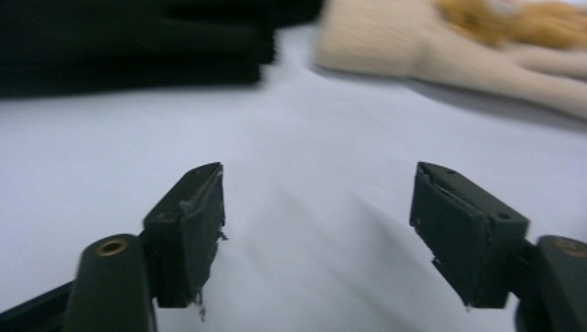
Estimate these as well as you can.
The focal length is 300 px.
Work out how far the beige glove at pixel (443, 47) is from the camera's viewpoint. Use a full sentence. -> In camera coordinates, the beige glove at pixel (443, 47) has a depth of 146 mm.
What's the camera's distance to the black glove at pixel (130, 42)? Use a full sentence. -> The estimated depth of the black glove at pixel (130, 42) from the camera is 140 mm.
Depth estimate for the spot at (101, 32), please. Use a full sentence. -> The distance from the camera to the spot at (101, 32) is 137 mm.
Compared with the spot at (204, 302), is the spot at (391, 35) farther from the camera? -> yes
How far is the spot at (40, 46) from where the picture was taken? Use a full sentence. -> The estimated depth of the spot at (40, 46) from the camera is 140 mm.
